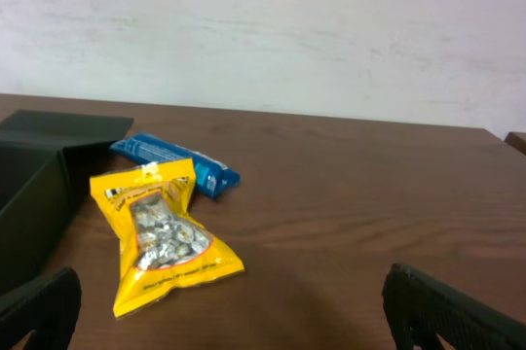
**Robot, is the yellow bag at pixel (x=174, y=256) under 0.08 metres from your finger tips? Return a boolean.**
false

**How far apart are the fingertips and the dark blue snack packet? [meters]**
Around 0.334 metres to the dark blue snack packet.

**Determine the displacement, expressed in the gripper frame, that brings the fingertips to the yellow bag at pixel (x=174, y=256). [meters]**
It's 0.047 metres to the left, 0.105 metres down and 0.144 metres forward in the gripper's frame.

